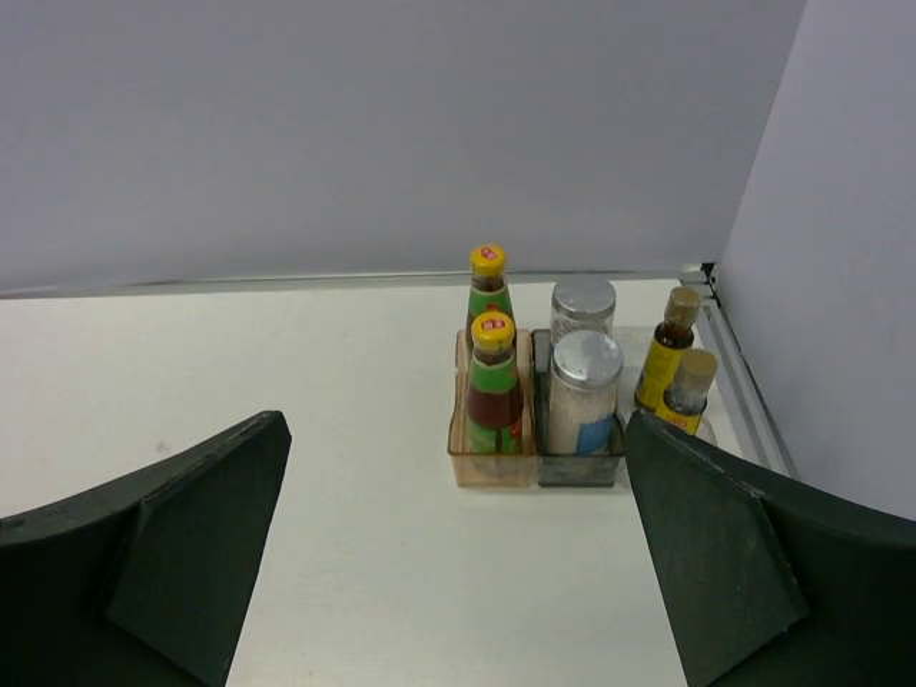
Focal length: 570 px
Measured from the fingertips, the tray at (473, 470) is 39.1 centimetres away.
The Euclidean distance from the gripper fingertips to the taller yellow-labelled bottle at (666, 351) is 42.8 centimetres.
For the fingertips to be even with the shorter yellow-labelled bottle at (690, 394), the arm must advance 18.5 centimetres.
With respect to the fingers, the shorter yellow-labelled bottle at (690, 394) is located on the right.
